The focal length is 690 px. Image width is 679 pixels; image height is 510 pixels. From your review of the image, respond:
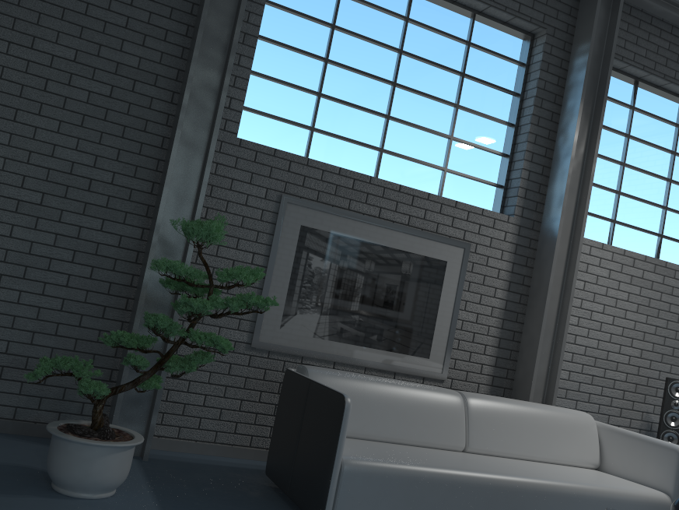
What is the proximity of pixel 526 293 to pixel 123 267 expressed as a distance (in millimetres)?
2971

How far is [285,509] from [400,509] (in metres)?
0.61

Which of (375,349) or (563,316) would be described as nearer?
(375,349)

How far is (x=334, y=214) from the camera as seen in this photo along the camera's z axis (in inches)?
183

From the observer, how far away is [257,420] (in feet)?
14.6

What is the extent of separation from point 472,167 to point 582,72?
106cm

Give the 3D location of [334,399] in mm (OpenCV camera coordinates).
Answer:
(-26, 689, 3282)

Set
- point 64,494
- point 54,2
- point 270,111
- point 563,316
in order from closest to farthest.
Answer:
point 64,494
point 54,2
point 270,111
point 563,316

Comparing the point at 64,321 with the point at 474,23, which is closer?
the point at 64,321

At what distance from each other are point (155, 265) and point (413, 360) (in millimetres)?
2412

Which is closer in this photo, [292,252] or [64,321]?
[64,321]

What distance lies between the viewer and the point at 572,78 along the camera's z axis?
5.26 meters

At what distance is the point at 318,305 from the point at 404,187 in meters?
1.05

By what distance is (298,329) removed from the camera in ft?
14.9

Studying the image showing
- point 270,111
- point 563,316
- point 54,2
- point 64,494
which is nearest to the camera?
point 64,494

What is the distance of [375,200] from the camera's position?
478 cm

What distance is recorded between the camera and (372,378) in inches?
158

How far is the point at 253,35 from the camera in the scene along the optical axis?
4.44 meters

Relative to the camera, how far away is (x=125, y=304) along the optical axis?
4118mm

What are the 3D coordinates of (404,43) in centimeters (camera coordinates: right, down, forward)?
(47, -155, 508)

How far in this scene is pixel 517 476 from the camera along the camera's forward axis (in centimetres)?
359

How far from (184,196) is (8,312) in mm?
1183

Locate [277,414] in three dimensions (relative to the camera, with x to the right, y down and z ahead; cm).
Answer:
(-35, 91, 392)
